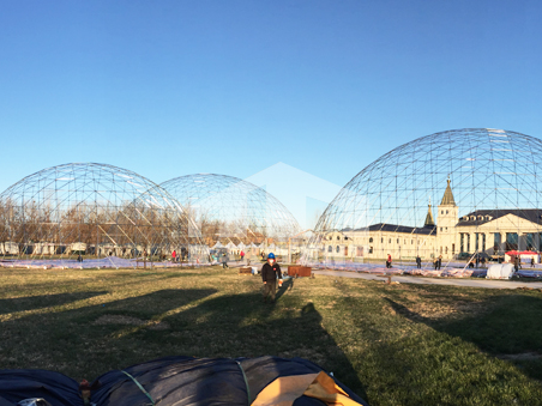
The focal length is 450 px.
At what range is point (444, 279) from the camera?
84.3 feet

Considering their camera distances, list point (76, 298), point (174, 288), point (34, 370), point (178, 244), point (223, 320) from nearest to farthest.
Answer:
1. point (34, 370)
2. point (223, 320)
3. point (76, 298)
4. point (174, 288)
5. point (178, 244)

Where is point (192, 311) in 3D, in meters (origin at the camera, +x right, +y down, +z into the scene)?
(-2.28, 3.18, 13.19)

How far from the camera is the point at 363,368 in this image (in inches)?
293

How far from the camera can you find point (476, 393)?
6.08 meters

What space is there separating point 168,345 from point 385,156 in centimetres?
3219

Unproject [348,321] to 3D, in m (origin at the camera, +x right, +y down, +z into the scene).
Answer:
(2.06, 3.15, 11.82)

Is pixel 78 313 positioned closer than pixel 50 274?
Yes

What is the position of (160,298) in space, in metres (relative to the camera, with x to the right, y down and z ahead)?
(-3.82, 3.32, 15.71)

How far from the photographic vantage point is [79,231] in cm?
3634

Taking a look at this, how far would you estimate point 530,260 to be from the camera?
41.4 metres

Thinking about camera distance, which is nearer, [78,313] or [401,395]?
[401,395]

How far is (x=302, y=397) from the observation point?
179 inches

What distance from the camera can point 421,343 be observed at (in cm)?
910

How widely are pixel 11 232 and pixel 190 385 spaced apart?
38916mm

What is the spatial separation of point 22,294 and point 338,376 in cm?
1377

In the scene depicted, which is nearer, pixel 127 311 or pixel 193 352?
pixel 193 352

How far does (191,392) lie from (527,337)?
7868 millimetres

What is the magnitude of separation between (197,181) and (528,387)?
5456 centimetres

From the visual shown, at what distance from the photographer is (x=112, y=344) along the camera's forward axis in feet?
30.2

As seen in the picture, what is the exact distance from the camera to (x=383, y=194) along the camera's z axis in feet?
119

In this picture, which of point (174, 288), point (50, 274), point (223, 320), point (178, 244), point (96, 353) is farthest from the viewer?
point (178, 244)

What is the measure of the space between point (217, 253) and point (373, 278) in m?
22.3
